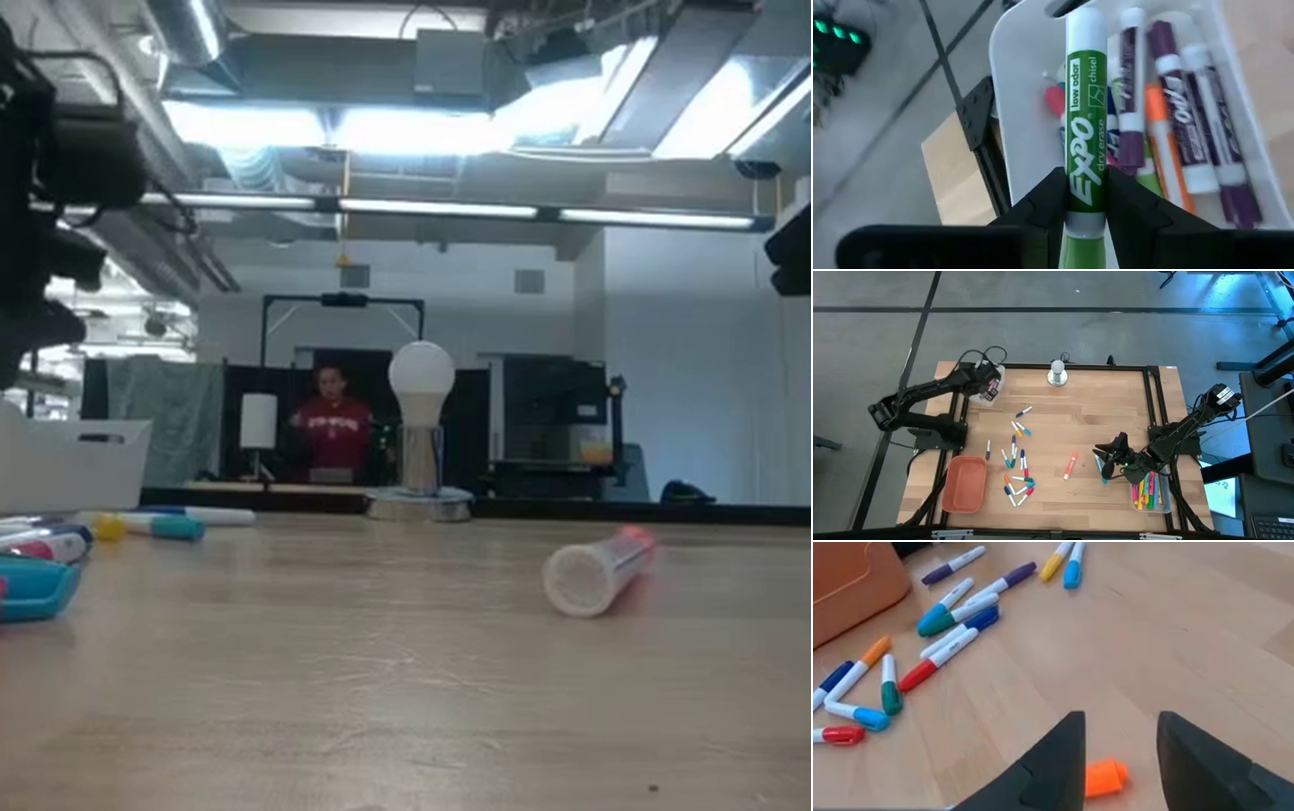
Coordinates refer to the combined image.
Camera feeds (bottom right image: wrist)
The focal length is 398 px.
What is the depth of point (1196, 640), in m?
0.292
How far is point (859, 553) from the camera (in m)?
0.524
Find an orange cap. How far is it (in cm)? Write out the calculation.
Location: (1106, 776)
Endpoints: (1103, 761), (1109, 794)
Size in the image = √((1109 - 1103)² + (794 - 761)²) = 34 px
Actual size ≈ 1.9 cm
Distance = focal length × actual size / size in the image = 398 × 1.9 / 34 = 22.2 cm
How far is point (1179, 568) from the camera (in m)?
0.359
